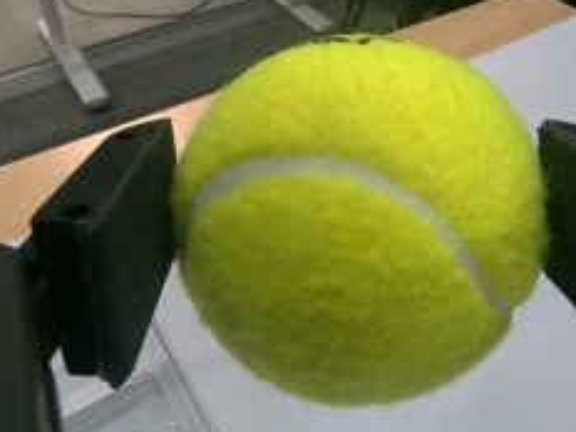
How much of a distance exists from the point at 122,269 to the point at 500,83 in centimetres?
46.3

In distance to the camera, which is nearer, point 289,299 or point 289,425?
point 289,299

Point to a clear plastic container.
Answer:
(130,428)

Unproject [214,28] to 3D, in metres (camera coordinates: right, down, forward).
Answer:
(-0.251, -0.650, 1.869)

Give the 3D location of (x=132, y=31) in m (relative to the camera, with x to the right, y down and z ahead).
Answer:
(-0.519, -0.622, 1.828)

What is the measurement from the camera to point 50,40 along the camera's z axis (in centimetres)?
169.3

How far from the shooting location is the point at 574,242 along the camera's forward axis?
8.8cm

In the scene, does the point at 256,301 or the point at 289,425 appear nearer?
the point at 256,301

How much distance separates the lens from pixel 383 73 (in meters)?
0.072

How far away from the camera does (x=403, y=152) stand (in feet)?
0.216

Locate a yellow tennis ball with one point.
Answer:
[358, 214]

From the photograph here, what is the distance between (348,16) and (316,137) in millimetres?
1995

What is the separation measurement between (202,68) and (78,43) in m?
0.430

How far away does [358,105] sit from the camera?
6.8 cm

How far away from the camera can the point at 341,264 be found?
0.218 feet

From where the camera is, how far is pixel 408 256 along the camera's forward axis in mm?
66

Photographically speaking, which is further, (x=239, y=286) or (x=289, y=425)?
(x=289, y=425)

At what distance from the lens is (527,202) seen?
74 mm
